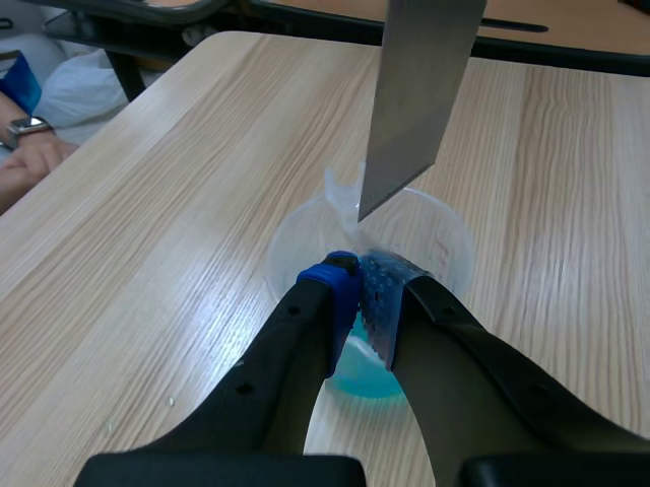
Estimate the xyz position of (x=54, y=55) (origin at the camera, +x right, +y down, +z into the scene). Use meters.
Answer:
(-1.286, -0.923, 1.855)

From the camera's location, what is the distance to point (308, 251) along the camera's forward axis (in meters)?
0.218

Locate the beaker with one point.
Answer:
[448,233]

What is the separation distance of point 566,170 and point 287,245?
264mm

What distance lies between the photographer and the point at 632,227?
29.2cm

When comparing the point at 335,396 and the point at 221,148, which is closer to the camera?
the point at 335,396

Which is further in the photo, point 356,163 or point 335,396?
point 356,163

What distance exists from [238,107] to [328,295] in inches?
14.76

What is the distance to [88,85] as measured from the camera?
1.608m

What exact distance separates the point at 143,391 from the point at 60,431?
0.158 ft

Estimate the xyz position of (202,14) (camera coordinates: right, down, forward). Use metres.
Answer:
(-0.228, -0.430, 0.717)

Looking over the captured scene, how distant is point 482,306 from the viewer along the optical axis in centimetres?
26.0

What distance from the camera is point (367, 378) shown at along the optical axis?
0.608 ft

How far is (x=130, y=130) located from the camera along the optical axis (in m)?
0.407

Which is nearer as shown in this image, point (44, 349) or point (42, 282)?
point (44, 349)

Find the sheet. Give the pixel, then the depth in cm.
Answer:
[420, 90], 11.9 cm

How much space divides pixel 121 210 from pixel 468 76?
375 millimetres

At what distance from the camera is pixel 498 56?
47.9cm

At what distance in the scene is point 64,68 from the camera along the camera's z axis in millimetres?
1672
